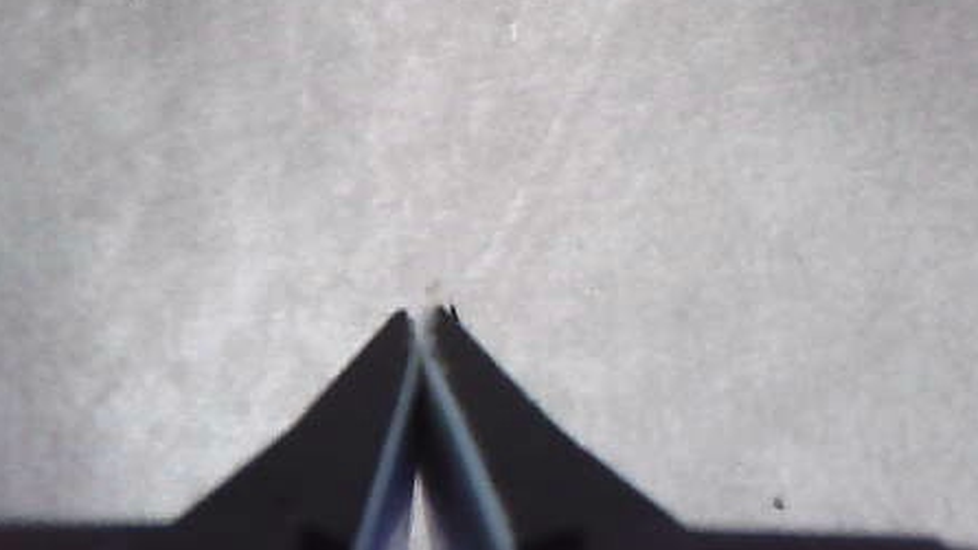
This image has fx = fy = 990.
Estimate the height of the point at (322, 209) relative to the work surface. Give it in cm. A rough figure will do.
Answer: Approx. 0 cm.
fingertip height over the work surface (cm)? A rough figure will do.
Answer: Approx. 16 cm.
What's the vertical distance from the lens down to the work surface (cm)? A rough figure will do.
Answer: Approx. 29 cm.
